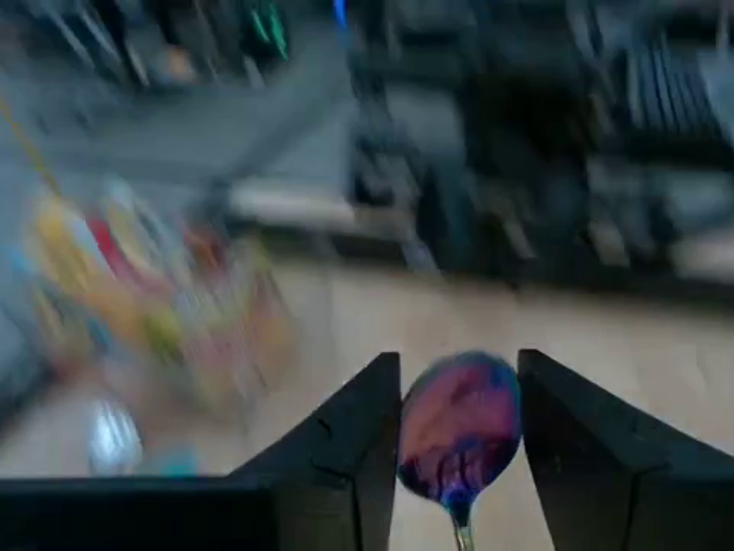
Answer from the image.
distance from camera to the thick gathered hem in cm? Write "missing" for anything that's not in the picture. missing
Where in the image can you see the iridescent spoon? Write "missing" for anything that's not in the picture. 459,432
